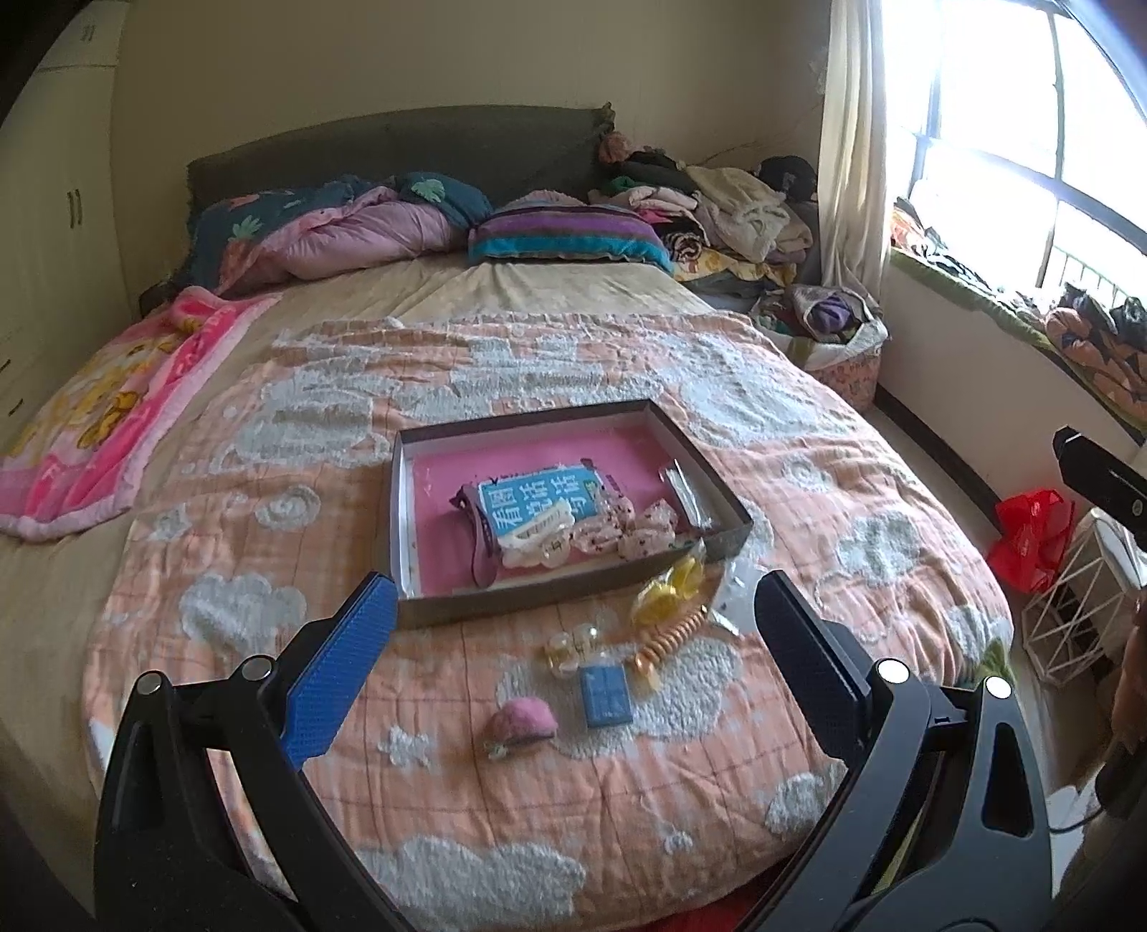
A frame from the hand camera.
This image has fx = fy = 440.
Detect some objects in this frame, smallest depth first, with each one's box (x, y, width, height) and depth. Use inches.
- pink plush toy: [485, 697, 73, 63], 9.3 in
- shallow gray box: [376, 400, 376, 228], 13.3 in
- blue packaging card: [478, 465, 123, 72], 16.5 in
- striped pillow: [469, 203, 203, 69], 46.0 in

